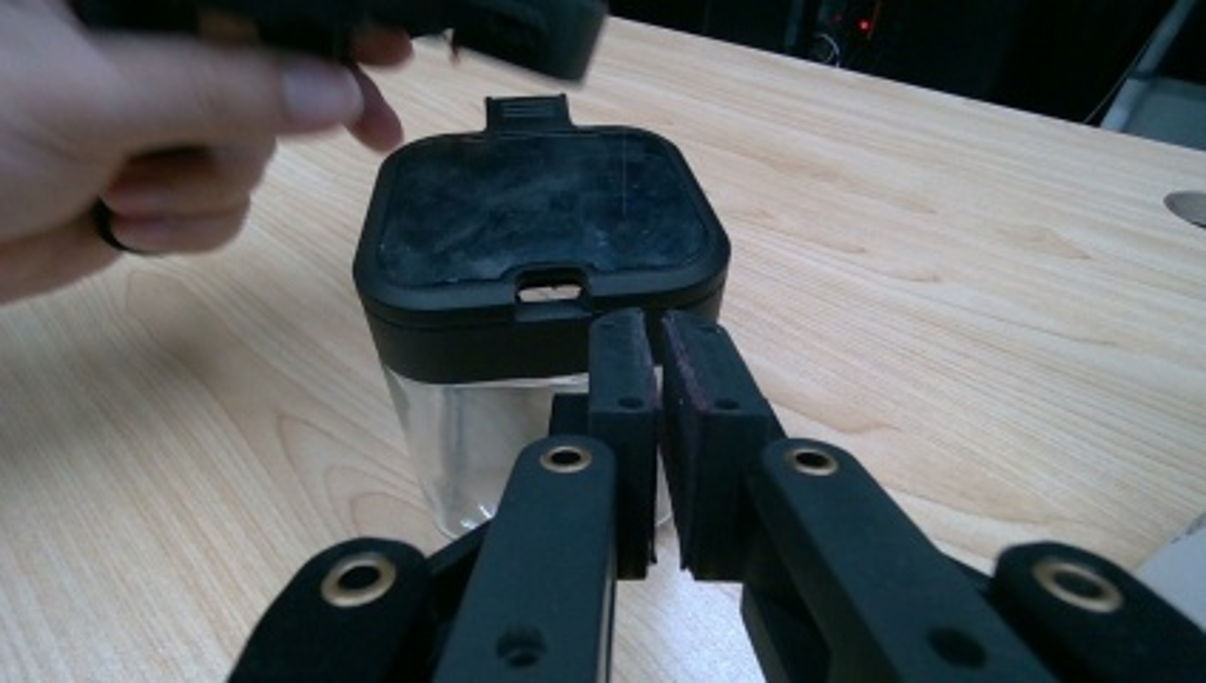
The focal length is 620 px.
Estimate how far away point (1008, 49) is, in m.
1.254
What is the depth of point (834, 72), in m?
0.461
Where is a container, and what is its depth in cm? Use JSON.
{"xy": [541, 226], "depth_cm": 12.8}
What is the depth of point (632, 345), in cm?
9.0
